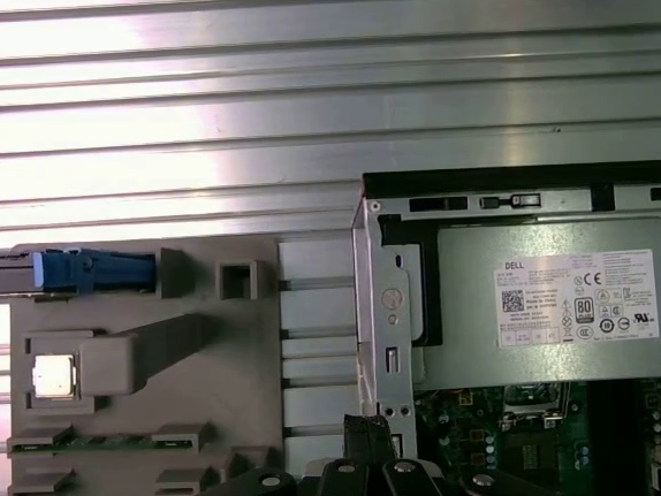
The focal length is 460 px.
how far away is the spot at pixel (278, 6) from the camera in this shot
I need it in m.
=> 0.385 m.
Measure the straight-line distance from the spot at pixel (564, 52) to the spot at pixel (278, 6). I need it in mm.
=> 244 mm.
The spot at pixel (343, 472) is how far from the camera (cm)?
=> 10.8 cm.
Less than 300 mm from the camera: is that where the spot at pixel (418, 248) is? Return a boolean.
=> True
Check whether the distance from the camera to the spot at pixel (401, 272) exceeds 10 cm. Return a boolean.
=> True
